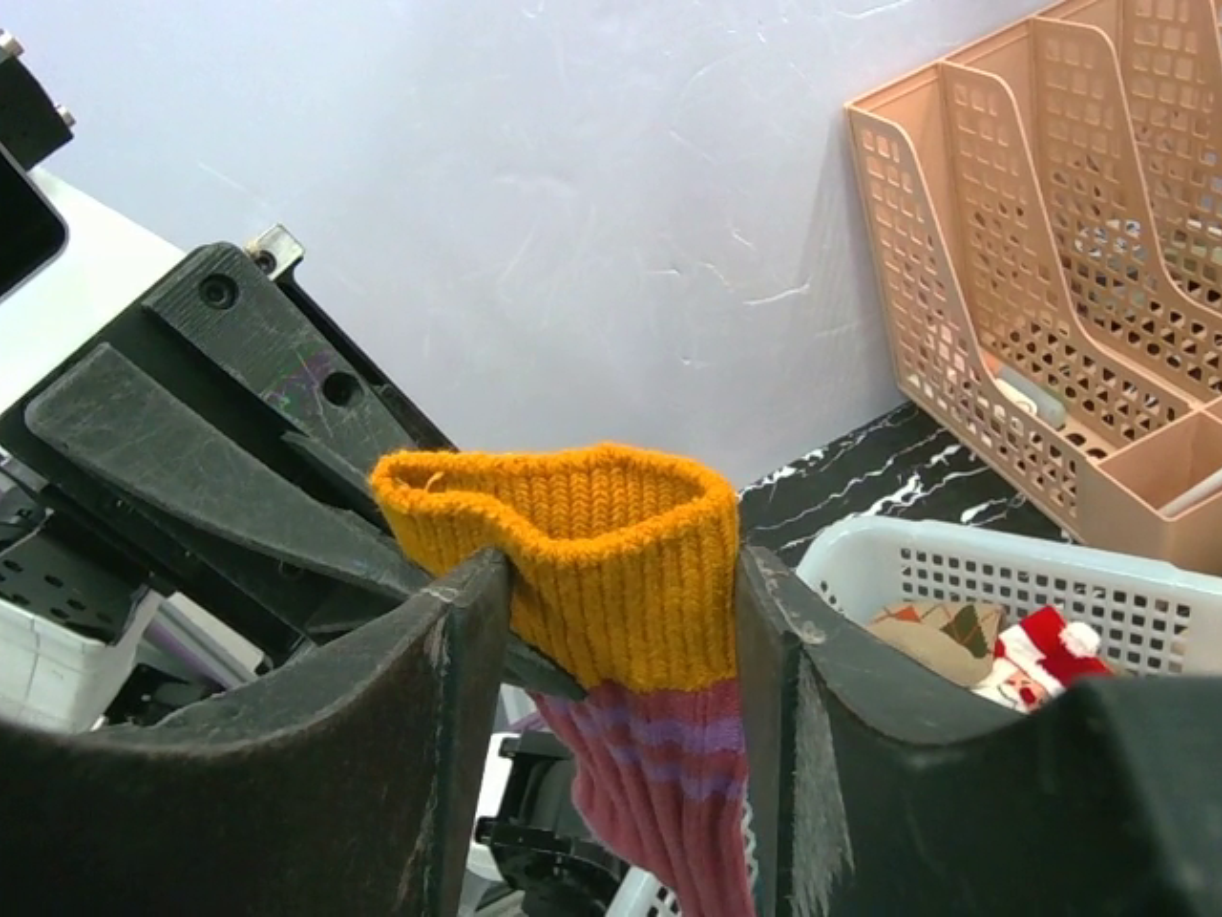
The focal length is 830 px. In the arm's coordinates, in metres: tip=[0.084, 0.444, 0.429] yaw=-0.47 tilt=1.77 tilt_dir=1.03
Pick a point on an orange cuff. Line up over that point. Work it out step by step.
Orange cuff: pixel (585, 535)
Going straight down, the gripper lands at: (616, 565)
Gap right in the image ≈ -0.003 m
Gap up in the image ≈ 0.002 m
Image right, in the arm's axes = (cos(yaw), sin(yaw)) = (cos(-0.47), sin(-0.47)) = (0.892, -0.453)
Image up, in the arm's axes = (-sin(yaw), cos(yaw)) = (0.453, 0.892)
Move = gap right × image right + gap up × image up = -0.003 × (0.892, -0.453) + 0.002 × (0.453, 0.892) = (-0.002, 0.003) m
Target = tip + move = (0.084, 0.444) + (-0.002, 0.003) = (0.082, 0.447) m
Length of the move = √((-0.002)² + 0.003²) = 0.004 m
Already lined up (within 0.02 m)? 0.004 < 0.02, so yes
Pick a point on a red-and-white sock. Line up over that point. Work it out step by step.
Red-and-white sock: pixel (1047, 644)
Going straight down, the gripper lands at: (616, 565)
Gap right in the image ≈ 0.134 m
Gap up in the image ≈ 0.200 m (as if seen from straight overhead; perspective puts the point's pixel below the landing spot)
Image right, in the arm's axes = (cos(yaw), sin(yaw)) = (cos(-0.47), sin(-0.47)) = (0.892, -0.453)
Image up, in the arm's axes = (-sin(yaw), cos(yaw)) = (0.453, 0.892)
Move = gap right × image right + gap up × image up = 0.134 × (0.892, -0.453) + 0.200 × (0.453, 0.892) = (0.210, 0.118) m
Target = tip + move = (0.084, 0.444) + (0.210, 0.118) = (0.294, 0.562) m
Length of the move = √(0.210² + 0.118²) = 0.241 m
Already lined up (within 0.02 m)? 0.241 ≥ 0.02, so no
